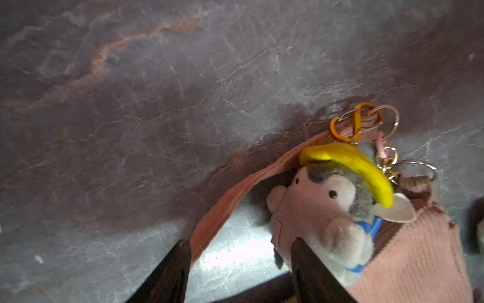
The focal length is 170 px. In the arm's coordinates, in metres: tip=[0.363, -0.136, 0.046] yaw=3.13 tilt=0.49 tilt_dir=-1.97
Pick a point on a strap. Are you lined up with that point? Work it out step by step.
Strap: pixel (239, 191)
Where the gripper would land: (230, 218)
Gap right in the image ≈ 0.005 m
Gap up in the image ≈ 0.023 m
Image right, in the arm's axes = (cos(yaw), sin(yaw)) = (cos(3.13), sin(3.13)) = (-1.000, 0.012)
Image up, in the arm's axes = (-sin(yaw), cos(yaw)) = (-0.012, -1.000)
Move = gap right × image right + gap up × image up = 0.005 × (-1.000, 0.012) + 0.023 × (-0.012, -1.000) = (-0.005, -0.023) m
Target = tip + move = (0.363, -0.136) + (-0.005, -0.023) = (0.358, -0.159) m
Length of the move = √((-0.005)² + (-0.023)²) = 0.024 m
Lined up (within 0.02 m)? 0.024 ≥ 0.02, so no
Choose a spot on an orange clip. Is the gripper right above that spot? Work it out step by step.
Orange clip: pixel (367, 104)
Where the gripper would land: (230, 218)
Gap right in the image ≈ 0.125 m
Gap up in the image ≈ 0.087 m
Image right, in the arm's axes = (cos(yaw), sin(yaw)) = (cos(3.13), sin(3.13)) = (-1.000, 0.012)
Image up, in the arm's axes = (-sin(yaw), cos(yaw)) = (-0.012, -1.000)
Move = gap right × image right + gap up × image up = 0.125 × (-1.000, 0.012) + 0.087 × (-0.012, -1.000) = (-0.126, -0.085) m
Target = tip + move = (0.363, -0.136) + (-0.126, -0.085) = (0.237, -0.221) m
Length of the move = √((-0.126)² + (-0.085)²) = 0.152 m
Lined up (within 0.02 m)? 0.152 ≥ 0.02, so no
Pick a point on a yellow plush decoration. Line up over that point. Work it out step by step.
Yellow plush decoration: pixel (343, 153)
Where the gripper would land: (230, 218)
Gap right in the image ≈ 0.063 m
Gap up in the image ≈ 0.049 m
Image right, in the arm's axes = (cos(yaw), sin(yaw)) = (cos(3.13), sin(3.13)) = (-1.000, 0.012)
Image up, in the arm's axes = (-sin(yaw), cos(yaw)) = (-0.012, -1.000)
Move = gap right × image right + gap up × image up = 0.063 × (-1.000, 0.012) + 0.049 × (-0.012, -1.000) = (-0.064, -0.048) m
Target = tip + move = (0.363, -0.136) + (-0.064, -0.048) = (0.299, -0.184) m
Length of the move = √((-0.064)² + (-0.048)²) = 0.080 m
Lined up already (within 0.02 m)? 0.080 ≥ 0.02, so no
